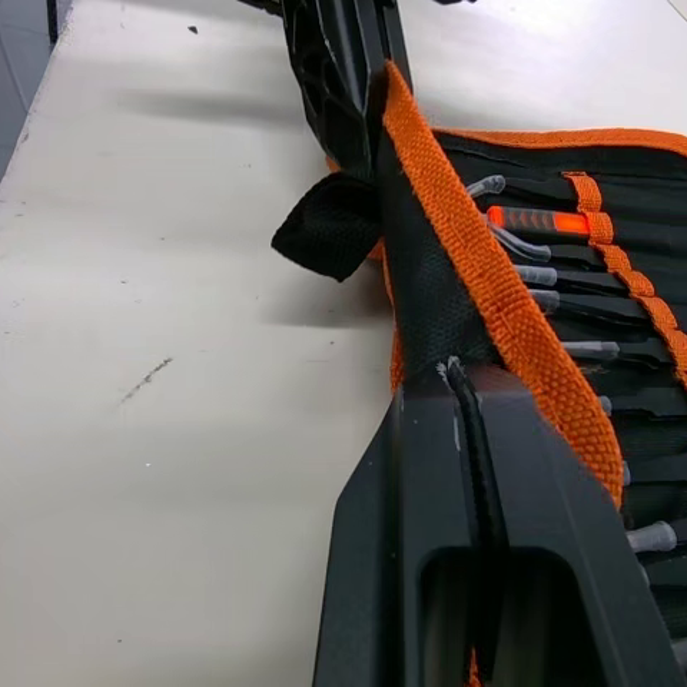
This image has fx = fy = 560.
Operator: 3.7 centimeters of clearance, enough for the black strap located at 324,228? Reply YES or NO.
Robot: YES.
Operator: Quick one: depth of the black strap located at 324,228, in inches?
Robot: 5.7 inches.
